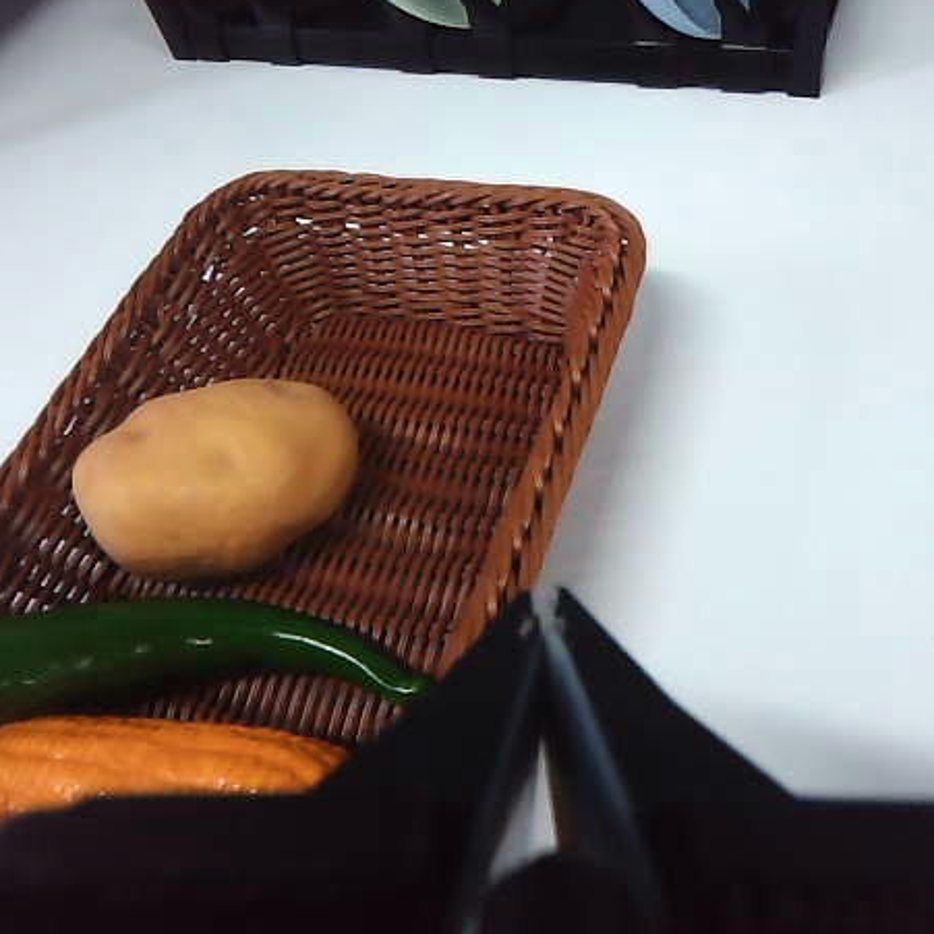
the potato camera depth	297 millimeters
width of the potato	62 millimeters
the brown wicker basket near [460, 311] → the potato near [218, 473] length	136 millimeters
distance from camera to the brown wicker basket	395 millimeters
